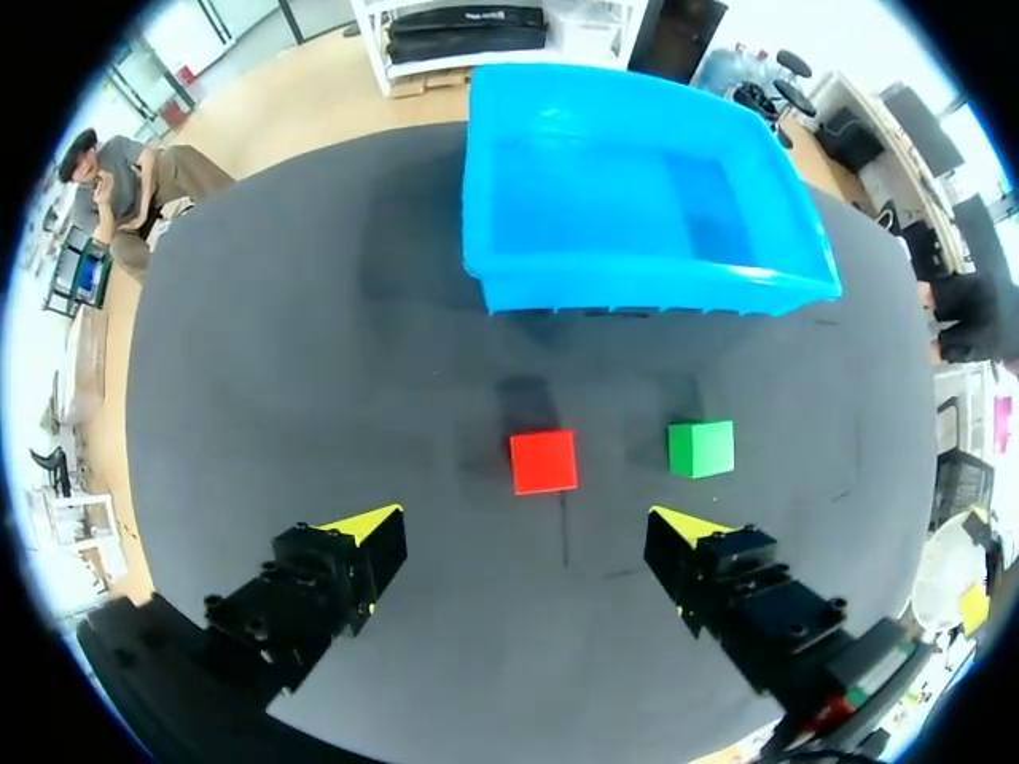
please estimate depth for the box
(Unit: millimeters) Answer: Roughly 158 mm.
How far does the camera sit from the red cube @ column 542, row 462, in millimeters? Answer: Maybe 158 mm.
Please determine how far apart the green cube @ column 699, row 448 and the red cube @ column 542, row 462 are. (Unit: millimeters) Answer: Close to 85 mm.
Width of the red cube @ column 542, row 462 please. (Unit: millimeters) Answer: About 31 mm, judging by the image.
